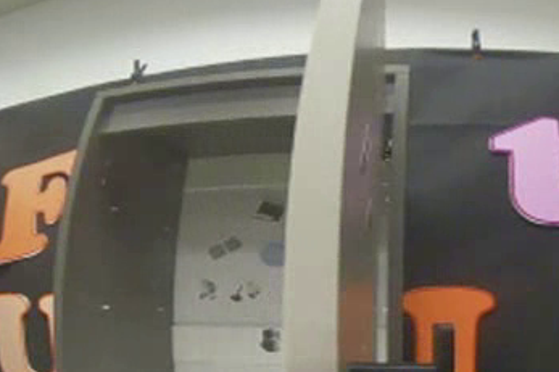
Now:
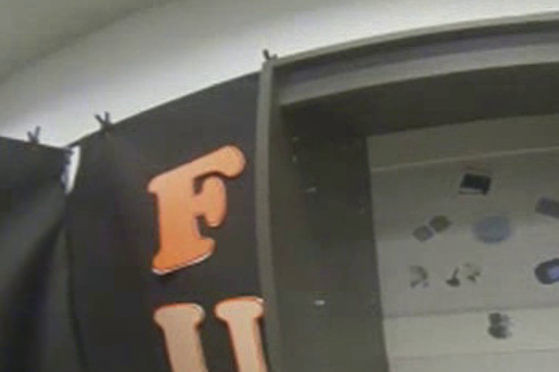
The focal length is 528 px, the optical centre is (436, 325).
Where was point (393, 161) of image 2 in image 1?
[206, 184]
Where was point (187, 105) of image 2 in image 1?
[57, 104]
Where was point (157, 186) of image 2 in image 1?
[9, 179]
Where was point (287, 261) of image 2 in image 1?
[79, 269]
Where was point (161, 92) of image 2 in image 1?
[39, 87]
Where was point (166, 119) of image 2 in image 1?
[35, 115]
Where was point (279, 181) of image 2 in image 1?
[84, 199]
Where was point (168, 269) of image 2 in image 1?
[4, 260]
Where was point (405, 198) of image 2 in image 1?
[208, 219]
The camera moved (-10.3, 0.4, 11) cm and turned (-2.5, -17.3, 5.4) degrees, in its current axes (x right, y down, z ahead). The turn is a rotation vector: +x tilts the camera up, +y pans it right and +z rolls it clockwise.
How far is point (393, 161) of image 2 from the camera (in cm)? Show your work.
Match in image 1: (206, 184)
Lens distortion: too large to triangulate
Depth ~ 78.8 cm
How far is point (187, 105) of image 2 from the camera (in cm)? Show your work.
Match in image 1: (57, 104)
Lens distortion: too large to triangulate
Depth ~ 112.8 cm
